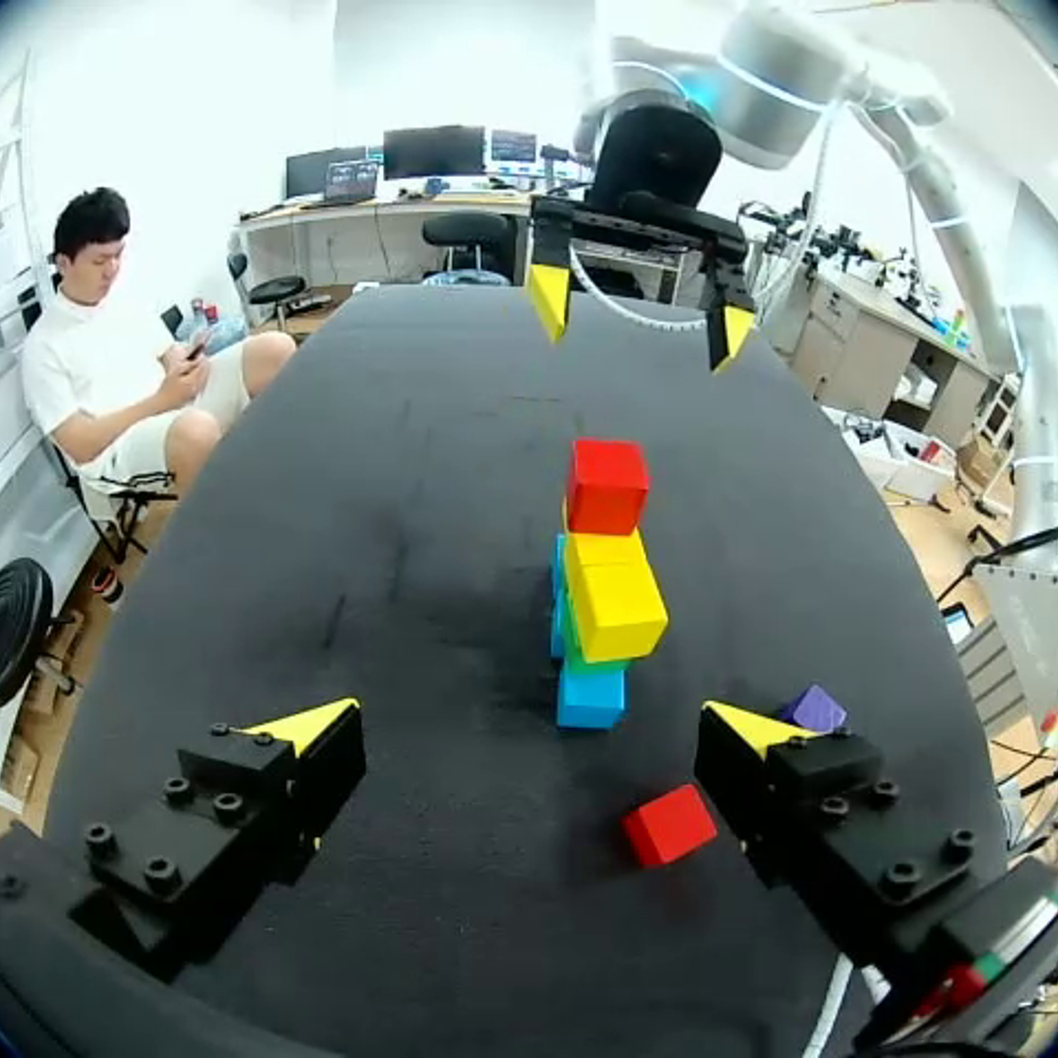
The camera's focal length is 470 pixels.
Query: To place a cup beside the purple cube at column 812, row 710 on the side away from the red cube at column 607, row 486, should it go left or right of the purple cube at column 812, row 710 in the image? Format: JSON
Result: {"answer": "right"}
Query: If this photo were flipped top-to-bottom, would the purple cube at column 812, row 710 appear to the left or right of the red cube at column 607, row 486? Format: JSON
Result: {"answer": "right"}
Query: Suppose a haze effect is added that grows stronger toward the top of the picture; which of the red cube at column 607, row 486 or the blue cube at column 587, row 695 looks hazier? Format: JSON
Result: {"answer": "the red cube"}
